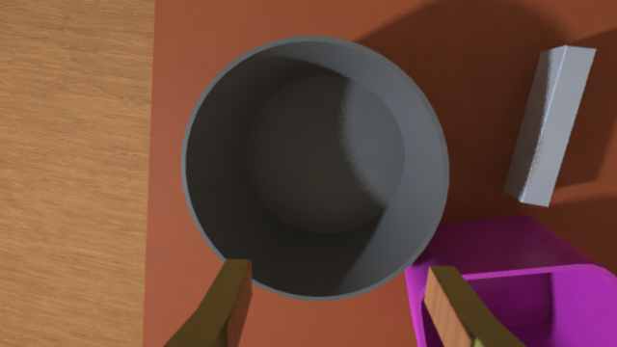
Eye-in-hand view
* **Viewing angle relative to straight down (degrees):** 15°
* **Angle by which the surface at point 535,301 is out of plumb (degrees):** 90°
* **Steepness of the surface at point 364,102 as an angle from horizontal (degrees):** 0°
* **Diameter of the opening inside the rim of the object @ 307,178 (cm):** 17.4 centimeters
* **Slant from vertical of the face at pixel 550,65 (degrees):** 0°
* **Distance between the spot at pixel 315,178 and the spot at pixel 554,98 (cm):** 19.1 centimeters
